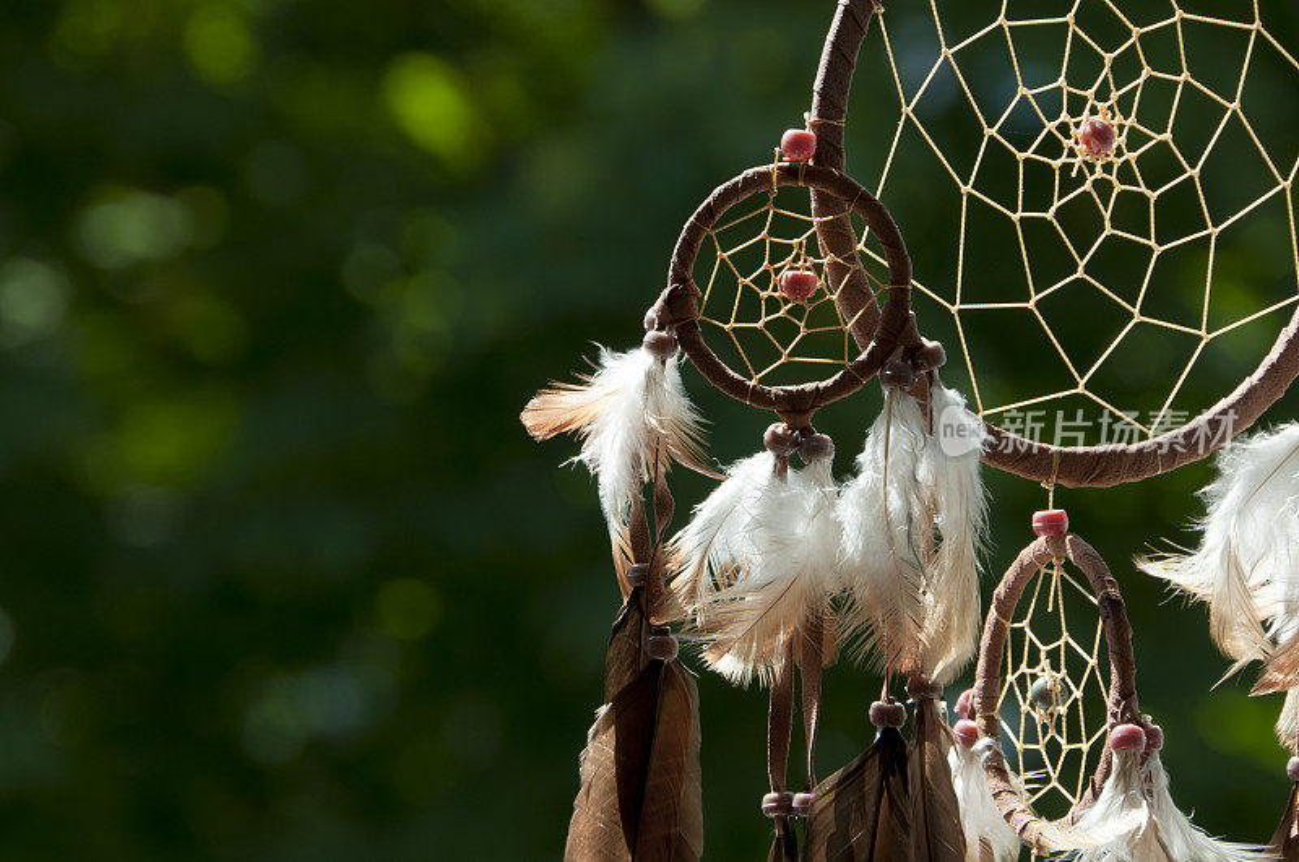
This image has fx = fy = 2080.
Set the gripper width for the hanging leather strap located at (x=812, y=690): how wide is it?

0.4cm

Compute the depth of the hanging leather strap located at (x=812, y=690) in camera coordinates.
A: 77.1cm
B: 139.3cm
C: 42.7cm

C

